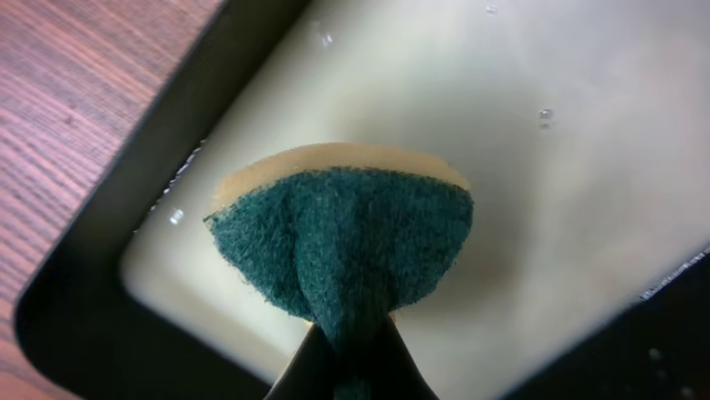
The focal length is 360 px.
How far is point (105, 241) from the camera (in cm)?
12.2
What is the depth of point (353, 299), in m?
0.078
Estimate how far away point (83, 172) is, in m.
0.133
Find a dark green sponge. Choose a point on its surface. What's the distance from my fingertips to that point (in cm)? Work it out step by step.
Where the fingertips would meet: at (352, 328), depth ≈ 9.5 cm
Dark green sponge: at (341, 238), depth ≈ 7.6 cm
Ahead = object depth - fingertip depth = 7.6 - 9.5 = -1.9 cm
Right of the fingertips ≈ -0.2 cm
Down from the fingertips ≈ -2.6 cm
Total distance = √(ahead² + right² + down²) = √((-1.9)² + (-0.2)² + (-2.6)²) = 3.2 cm
